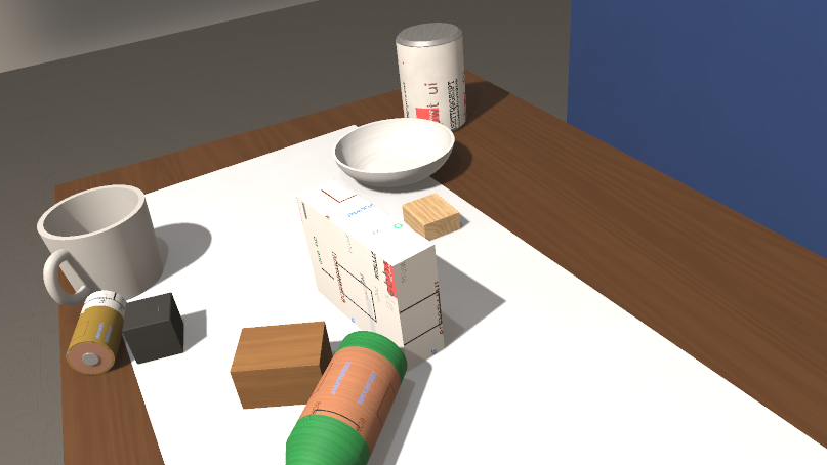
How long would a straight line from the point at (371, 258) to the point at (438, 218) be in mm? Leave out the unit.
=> 164
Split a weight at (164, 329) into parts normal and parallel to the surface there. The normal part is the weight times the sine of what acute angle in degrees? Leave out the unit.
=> 0
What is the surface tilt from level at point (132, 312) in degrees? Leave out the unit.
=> 0
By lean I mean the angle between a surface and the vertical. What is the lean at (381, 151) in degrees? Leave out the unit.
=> 58
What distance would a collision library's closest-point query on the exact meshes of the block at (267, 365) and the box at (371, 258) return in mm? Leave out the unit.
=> 32
